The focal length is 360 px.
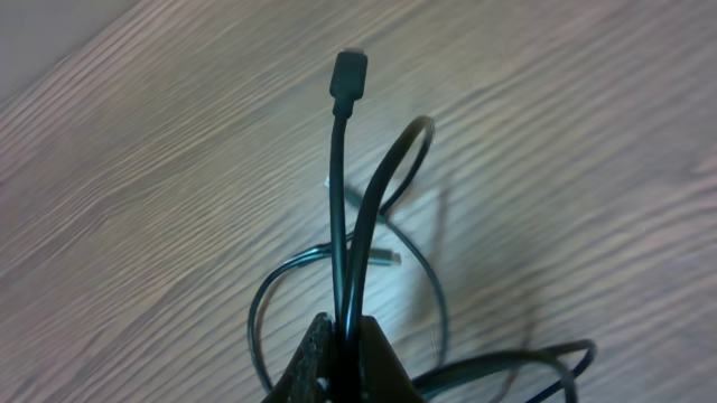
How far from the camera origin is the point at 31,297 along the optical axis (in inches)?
12.57

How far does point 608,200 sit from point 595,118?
2.28 inches

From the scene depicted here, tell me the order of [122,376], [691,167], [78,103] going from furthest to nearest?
1. [78,103]
2. [122,376]
3. [691,167]

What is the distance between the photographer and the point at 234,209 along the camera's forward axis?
0.958 ft

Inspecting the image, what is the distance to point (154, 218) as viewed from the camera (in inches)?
12.04

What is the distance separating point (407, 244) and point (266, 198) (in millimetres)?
116

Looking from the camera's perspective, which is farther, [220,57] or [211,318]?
[220,57]

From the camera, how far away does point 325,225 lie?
27.5 centimetres

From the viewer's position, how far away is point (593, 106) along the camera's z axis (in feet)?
0.818

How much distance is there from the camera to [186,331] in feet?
0.936

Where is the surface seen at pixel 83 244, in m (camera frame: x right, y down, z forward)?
(-0.239, 0.040, 0.316)

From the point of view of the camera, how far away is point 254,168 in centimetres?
29.4

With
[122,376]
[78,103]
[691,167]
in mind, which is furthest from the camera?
[78,103]

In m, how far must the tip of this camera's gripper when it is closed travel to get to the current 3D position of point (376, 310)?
0.171

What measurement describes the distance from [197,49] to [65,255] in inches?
8.55

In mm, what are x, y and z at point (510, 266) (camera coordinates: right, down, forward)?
(105, 46, 246)

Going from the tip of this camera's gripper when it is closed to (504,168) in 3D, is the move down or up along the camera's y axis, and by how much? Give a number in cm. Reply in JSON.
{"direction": "up", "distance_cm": 5.7}

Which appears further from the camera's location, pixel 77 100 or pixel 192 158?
pixel 77 100

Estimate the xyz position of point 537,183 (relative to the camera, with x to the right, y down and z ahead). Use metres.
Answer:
(0.125, -0.011, 0.250)

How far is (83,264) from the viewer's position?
31.3 centimetres

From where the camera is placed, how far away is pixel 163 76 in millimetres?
325

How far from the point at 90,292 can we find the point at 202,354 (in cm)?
11.9

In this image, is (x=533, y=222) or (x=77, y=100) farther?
(x=77, y=100)

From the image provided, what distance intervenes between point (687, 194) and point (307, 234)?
0.838ft

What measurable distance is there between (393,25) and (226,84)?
0.148 m

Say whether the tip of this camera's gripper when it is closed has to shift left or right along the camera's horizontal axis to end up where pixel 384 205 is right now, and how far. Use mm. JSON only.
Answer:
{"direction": "right", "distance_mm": 22}

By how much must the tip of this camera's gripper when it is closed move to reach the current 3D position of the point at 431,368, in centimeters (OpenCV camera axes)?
(5.2, 8.0, 15.1)
